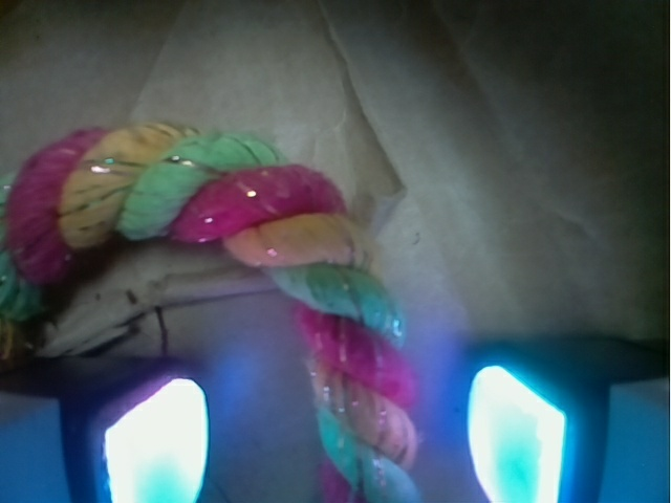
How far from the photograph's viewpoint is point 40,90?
2.56 inches

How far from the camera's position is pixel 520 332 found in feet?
0.20

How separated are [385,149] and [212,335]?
46 mm

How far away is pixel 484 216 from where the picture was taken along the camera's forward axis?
0.202 ft

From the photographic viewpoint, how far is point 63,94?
6.5 centimetres

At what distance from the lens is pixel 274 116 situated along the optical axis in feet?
0.21

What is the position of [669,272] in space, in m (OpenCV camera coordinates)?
(0.068, 0.003, 0.060)

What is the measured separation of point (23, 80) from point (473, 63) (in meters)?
0.09

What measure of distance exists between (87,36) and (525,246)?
96 millimetres

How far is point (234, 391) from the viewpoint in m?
0.06

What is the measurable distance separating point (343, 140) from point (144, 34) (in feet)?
0.15

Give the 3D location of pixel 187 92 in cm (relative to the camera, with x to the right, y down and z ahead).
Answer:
(-2.5, -3.1, 6.4)

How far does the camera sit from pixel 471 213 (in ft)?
0.20

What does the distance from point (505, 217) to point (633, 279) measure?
28 mm

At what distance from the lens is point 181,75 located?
6.4 centimetres

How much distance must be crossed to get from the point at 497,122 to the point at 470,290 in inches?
1.25

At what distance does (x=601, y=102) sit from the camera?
0.06 m

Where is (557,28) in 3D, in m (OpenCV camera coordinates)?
(0.048, -0.046, 0.063)
